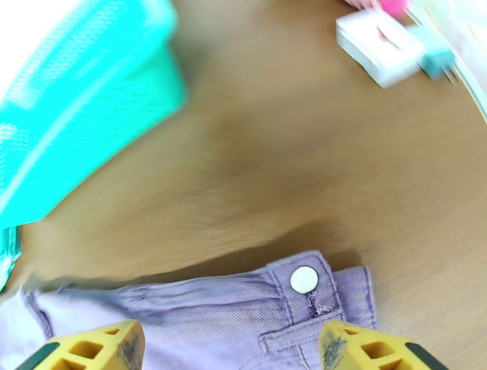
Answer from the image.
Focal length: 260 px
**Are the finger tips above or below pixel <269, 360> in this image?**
In the image, the finger tips are above pixel <269, 360>.

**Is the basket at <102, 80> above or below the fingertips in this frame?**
The basket at <102, 80> appears above the fingertips in the frame.

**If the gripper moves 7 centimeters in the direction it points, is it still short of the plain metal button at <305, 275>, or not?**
No.

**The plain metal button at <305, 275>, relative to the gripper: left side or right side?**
Going by the photo, right.

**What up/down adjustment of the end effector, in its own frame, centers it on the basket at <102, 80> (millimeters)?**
The gripper should go 94 millimeters up.

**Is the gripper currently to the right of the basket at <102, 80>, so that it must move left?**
Yes.

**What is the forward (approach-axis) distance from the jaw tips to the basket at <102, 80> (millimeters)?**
About 92 millimeters along the axis.

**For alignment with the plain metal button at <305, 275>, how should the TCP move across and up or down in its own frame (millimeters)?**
It's 39 millimeters right and 26 millimeters down.

